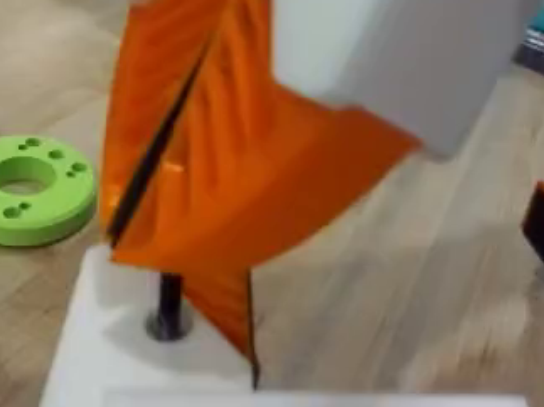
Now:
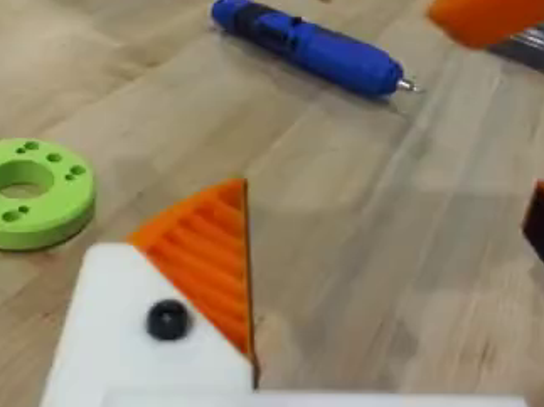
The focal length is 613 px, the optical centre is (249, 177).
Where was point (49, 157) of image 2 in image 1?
[51, 154]
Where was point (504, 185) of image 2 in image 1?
[505, 186]
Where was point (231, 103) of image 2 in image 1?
hidden
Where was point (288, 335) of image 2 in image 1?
[289, 334]
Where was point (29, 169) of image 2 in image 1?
[31, 165]
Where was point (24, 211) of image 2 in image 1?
[25, 207]
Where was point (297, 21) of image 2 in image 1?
hidden
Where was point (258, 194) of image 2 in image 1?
hidden
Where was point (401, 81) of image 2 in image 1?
hidden
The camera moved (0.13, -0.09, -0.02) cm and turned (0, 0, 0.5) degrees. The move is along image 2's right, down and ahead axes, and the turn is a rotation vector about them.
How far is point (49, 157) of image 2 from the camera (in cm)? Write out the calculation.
In image 1: (51, 154)
Lens distortion: small
Corrected for the turn = (51, 154) rotated by (0, 0, -0.5) degrees = (51, 156)
Parallax in x = 51 - 49 = 2 px, too small to triangulate
Estimated depth ≈ 40.3 cm
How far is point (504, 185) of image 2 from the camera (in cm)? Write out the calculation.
In image 1: (505, 186)
Lens distortion: small
Corrected for the turn = (505, 186) rotated by (0, 0, -0.5) degrees = (505, 184)
Parallax in x = 505 - 504 = 1 px, too small to triangulate
Estimated depth ≈ 53.0 cm
